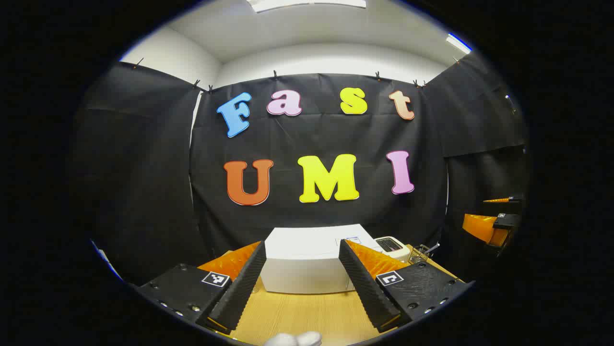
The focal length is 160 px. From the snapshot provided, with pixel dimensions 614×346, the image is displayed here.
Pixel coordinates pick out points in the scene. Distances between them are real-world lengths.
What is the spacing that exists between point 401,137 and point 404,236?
718 mm

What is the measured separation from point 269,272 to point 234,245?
1.839 feet

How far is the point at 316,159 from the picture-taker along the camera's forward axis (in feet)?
2.764

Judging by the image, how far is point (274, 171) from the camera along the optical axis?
0.833m

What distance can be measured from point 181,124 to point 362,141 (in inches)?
45.87

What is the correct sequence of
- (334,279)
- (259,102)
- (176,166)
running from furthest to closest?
1. (259,102)
2. (176,166)
3. (334,279)

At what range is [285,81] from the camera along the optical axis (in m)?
0.871

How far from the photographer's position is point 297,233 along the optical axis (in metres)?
0.558

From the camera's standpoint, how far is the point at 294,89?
0.870m

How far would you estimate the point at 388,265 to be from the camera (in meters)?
0.083

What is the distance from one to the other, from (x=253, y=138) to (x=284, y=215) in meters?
0.533

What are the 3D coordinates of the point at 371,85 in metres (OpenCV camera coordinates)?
(0.494, -0.766, 0.881)

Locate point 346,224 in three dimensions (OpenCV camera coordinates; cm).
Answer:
(23.1, 31.3, 81.2)

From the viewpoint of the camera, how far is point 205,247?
2.516ft

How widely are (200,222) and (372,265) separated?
1.044 metres

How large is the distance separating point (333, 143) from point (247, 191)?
0.579 metres

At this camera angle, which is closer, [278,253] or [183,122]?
[278,253]

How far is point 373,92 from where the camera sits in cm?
87.8

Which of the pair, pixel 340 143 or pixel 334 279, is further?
pixel 340 143

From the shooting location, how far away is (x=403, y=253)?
40.0 centimetres

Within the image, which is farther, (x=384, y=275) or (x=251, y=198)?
(x=251, y=198)

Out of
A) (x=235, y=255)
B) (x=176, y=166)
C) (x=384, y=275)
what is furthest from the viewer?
(x=176, y=166)

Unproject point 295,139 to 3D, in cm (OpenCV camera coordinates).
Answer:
(-5.8, -23.5, 84.6)
